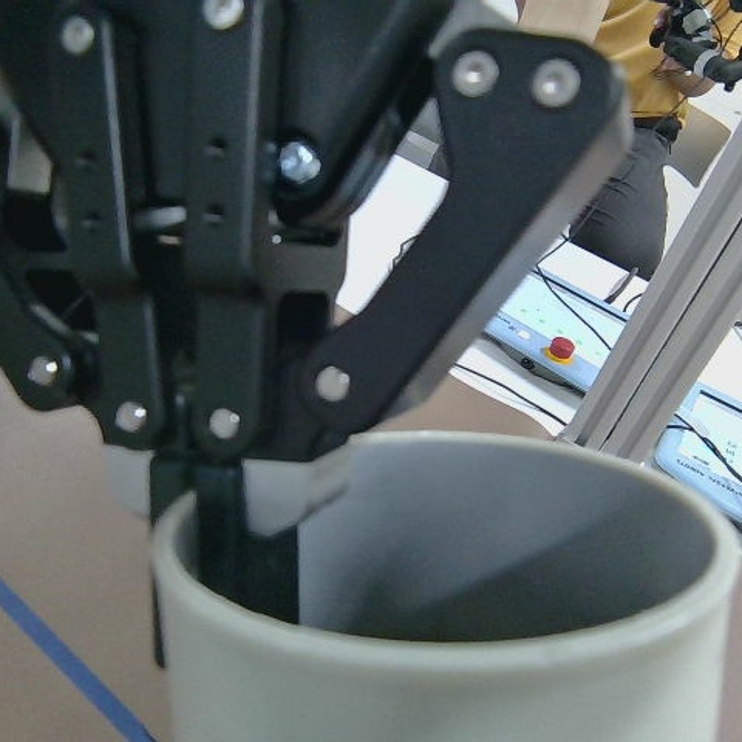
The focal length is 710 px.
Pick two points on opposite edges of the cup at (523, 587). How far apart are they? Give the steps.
True size ≈ 8.5 cm
Edges: (158, 587), (731, 587)
Apparent size = 731 - 158 = 573 px
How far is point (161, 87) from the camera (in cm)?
11.1
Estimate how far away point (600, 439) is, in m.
0.566
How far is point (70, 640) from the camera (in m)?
0.378
